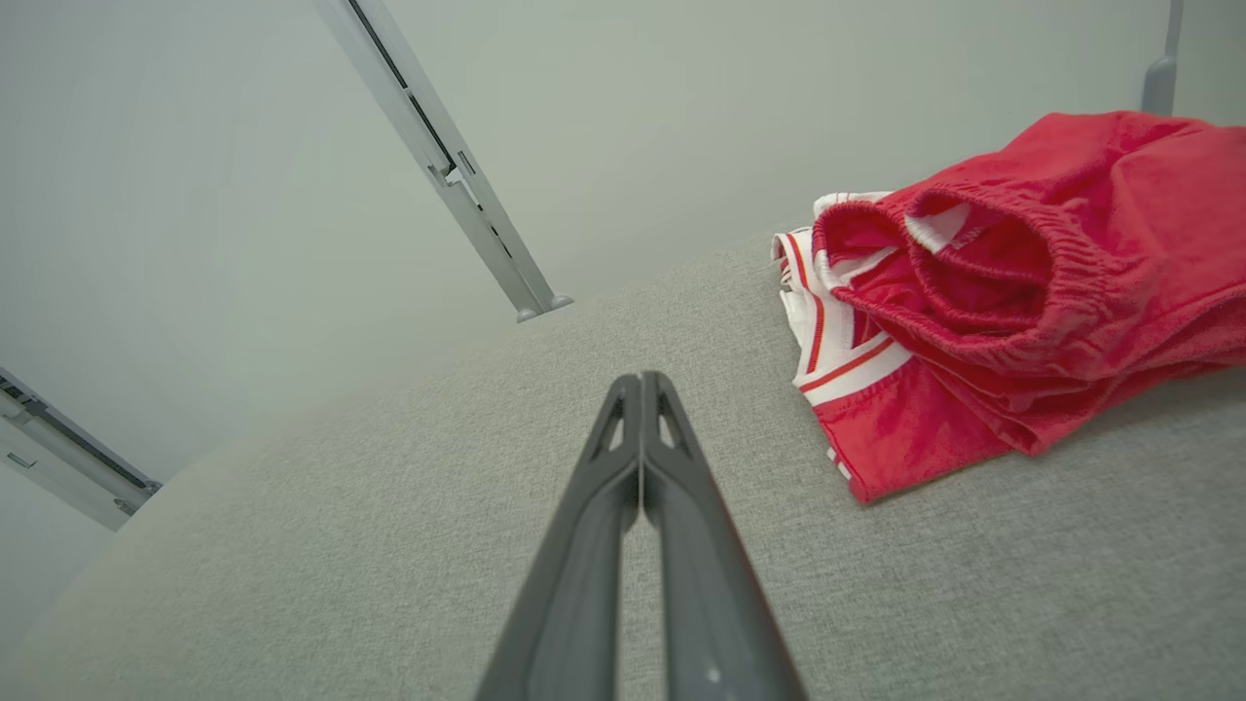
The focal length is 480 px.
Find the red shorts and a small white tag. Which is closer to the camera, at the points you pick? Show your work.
Red shorts: pixel (1119, 194), depth ≈ 16.6 cm
Small white tag: pixel (935, 230), depth ≈ 19.0 cm
Depths: 16.6 < 19.0
Closer: red shorts
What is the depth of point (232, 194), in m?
0.713
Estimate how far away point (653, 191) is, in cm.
71.0
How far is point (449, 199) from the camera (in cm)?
72.1
